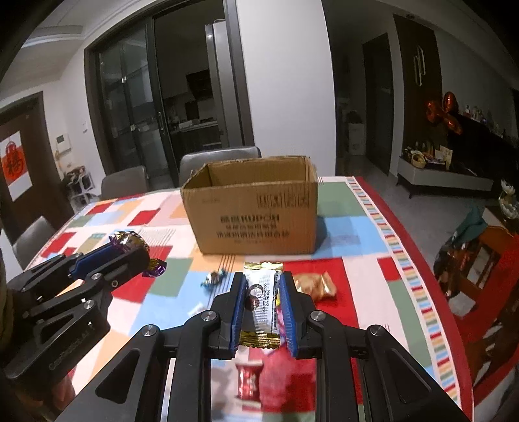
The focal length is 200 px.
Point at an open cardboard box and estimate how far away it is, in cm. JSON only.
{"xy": [256, 214], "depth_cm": 33.1}
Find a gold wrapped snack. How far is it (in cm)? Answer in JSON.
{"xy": [316, 284], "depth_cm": 27.3}
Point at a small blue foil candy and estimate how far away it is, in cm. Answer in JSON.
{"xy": [212, 279], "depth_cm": 32.8}
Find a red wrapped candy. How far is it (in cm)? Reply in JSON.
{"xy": [248, 380], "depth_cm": 18.3}
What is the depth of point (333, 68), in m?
1.008
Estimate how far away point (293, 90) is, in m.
1.111
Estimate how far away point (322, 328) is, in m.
0.070
